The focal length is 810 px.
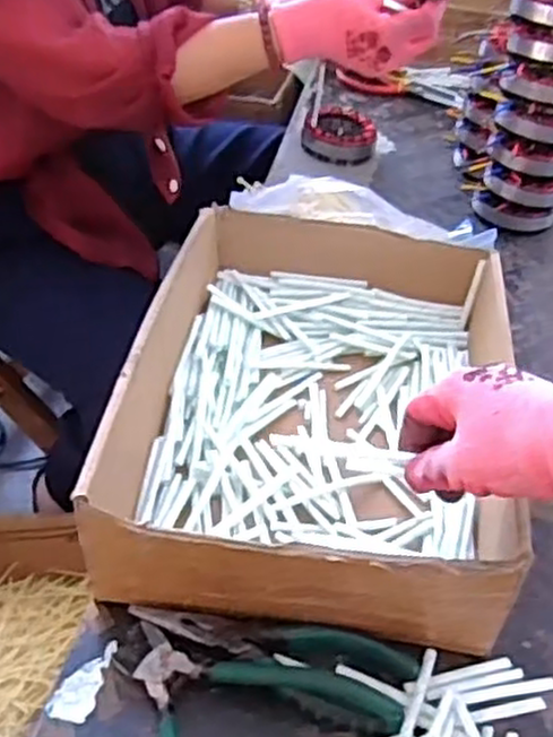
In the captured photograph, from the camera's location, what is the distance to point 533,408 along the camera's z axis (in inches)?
14.08

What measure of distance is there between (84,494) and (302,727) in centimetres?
16.8

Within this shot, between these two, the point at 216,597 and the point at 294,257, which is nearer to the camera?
the point at 216,597

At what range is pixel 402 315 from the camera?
2.169 feet

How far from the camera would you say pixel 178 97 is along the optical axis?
0.714 m

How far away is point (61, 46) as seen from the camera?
702 millimetres

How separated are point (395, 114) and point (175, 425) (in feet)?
2.027

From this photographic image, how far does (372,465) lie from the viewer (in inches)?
22.24

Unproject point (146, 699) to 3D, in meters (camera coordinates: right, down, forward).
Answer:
(-0.067, 0.174, 0.439)

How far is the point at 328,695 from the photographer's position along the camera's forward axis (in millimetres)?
429

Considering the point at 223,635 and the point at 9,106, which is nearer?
the point at 223,635

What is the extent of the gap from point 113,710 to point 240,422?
0.204 metres

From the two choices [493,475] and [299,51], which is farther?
[299,51]

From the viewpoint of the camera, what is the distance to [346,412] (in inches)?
23.82

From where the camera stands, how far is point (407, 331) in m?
0.650

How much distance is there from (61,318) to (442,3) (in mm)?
514

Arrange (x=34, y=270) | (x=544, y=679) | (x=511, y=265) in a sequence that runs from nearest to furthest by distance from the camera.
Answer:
(x=544, y=679) < (x=511, y=265) < (x=34, y=270)

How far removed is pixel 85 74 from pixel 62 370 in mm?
342

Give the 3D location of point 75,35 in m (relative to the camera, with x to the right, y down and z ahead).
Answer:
(-0.170, -0.284, 0.699)

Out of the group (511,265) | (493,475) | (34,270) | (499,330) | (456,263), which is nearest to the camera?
(493,475)

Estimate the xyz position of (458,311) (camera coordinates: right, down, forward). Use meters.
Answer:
(0.152, -0.048, 0.665)

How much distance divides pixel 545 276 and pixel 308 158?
29.6cm

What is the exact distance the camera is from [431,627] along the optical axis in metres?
0.465
